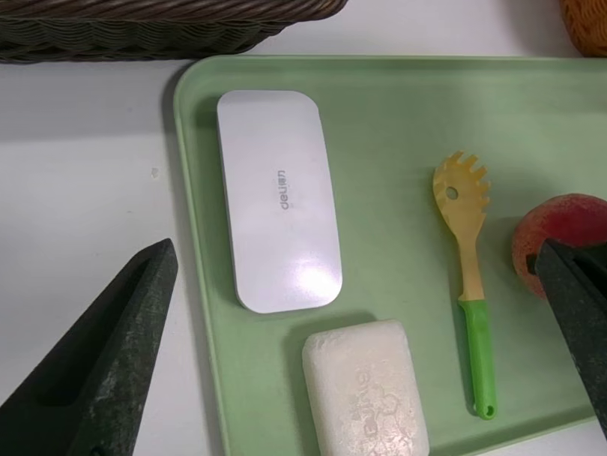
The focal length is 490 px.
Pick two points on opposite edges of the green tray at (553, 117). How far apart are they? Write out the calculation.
True size ≈ 27.4 cm
Opposite edges: (411, 58), (467, 455)
Size in pixels = sqrt((467 - 411)^2 + (455 - 58)^2) = 401 px
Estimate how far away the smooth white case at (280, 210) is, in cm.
29.0
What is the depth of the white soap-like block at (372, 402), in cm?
28.1
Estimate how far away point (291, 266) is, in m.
0.269
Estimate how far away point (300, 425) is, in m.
0.284
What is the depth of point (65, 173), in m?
0.275
